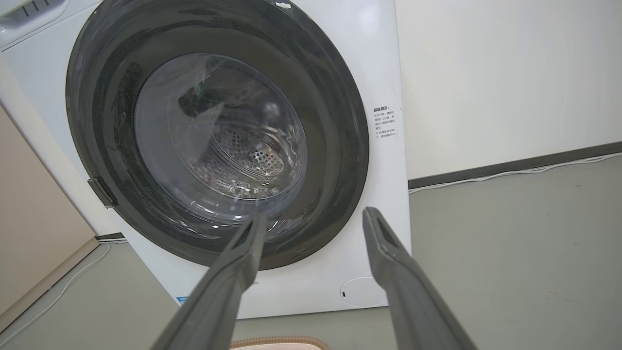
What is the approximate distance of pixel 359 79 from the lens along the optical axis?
33.0 centimetres

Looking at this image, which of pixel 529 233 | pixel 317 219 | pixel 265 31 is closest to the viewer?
pixel 265 31

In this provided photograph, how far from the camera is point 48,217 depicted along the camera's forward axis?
89.7 cm

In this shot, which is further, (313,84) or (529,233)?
(529,233)

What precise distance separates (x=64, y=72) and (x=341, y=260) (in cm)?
58.4

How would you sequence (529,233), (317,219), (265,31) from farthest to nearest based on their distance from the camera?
(529,233), (317,219), (265,31)

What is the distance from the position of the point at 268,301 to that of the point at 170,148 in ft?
1.404

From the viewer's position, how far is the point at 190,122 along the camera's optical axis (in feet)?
1.384

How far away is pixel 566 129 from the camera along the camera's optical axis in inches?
29.71

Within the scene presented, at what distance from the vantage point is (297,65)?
0.311 m

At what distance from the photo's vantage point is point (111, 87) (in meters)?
0.349

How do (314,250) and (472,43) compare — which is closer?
(314,250)

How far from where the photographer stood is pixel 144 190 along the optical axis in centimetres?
43.9

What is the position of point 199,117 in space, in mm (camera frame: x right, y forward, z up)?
(-195, 417, 104)

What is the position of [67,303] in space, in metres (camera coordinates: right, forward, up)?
(-0.925, 0.855, -0.485)

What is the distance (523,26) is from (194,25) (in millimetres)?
873

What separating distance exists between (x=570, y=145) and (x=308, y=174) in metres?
0.992

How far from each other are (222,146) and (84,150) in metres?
0.223

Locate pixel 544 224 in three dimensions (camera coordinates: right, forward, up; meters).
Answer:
(0.673, 0.651, -0.136)

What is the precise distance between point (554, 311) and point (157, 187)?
850mm

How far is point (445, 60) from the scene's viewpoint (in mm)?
708

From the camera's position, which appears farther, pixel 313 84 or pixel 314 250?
pixel 314 250

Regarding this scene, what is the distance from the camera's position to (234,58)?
331mm
